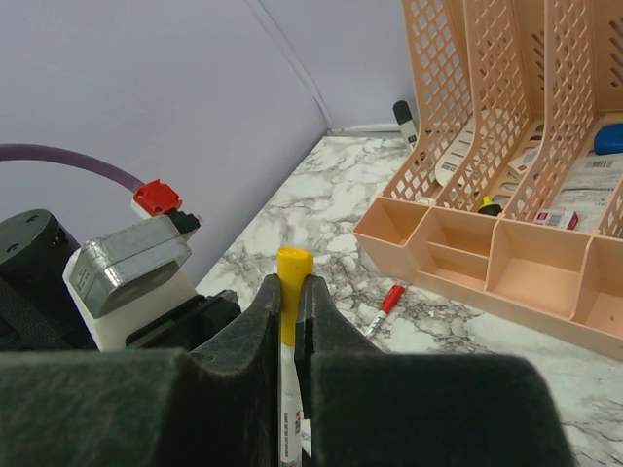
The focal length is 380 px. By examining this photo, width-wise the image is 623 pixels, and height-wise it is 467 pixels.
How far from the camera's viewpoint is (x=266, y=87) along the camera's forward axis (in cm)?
79.6

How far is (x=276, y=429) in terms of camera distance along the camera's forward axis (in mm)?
80

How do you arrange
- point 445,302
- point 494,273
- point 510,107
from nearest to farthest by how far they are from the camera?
point 494,273, point 445,302, point 510,107

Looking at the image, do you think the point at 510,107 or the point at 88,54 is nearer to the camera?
the point at 510,107

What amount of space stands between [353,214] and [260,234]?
20.5 centimetres

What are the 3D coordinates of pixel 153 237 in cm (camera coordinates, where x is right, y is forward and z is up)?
(-7.2, 17.1, -0.1)

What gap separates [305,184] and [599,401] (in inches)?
23.18

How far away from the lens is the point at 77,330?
22.7 cm

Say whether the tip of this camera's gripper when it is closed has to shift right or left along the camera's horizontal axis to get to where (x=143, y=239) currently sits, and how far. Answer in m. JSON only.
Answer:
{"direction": "left", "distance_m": 0.068}

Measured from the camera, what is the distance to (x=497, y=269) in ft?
1.305

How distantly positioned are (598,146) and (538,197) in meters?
0.111

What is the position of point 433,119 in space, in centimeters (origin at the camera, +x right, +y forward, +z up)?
(16.9, 53.5, 16.3)

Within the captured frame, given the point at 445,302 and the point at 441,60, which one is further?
the point at 441,60

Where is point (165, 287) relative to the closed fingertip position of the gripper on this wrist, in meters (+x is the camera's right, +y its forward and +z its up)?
(-0.072, 0.055, -0.010)

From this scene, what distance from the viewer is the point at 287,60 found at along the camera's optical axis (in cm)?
81.0

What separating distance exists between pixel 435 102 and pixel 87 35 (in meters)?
0.541

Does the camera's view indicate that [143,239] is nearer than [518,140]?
Yes

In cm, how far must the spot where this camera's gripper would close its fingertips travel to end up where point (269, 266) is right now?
52.8

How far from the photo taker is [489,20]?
1.433 feet

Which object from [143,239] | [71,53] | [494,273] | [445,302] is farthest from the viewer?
[71,53]

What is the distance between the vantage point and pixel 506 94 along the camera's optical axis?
49.5 centimetres

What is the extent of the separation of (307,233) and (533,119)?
39.3cm

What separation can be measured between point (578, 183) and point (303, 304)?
0.464m

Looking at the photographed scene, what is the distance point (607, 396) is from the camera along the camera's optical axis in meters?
0.317

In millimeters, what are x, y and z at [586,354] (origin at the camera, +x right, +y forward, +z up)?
(248, 344, -108)

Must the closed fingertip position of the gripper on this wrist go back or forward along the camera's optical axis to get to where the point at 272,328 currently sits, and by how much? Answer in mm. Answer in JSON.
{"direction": "back", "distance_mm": 56}

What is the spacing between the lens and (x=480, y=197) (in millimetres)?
504
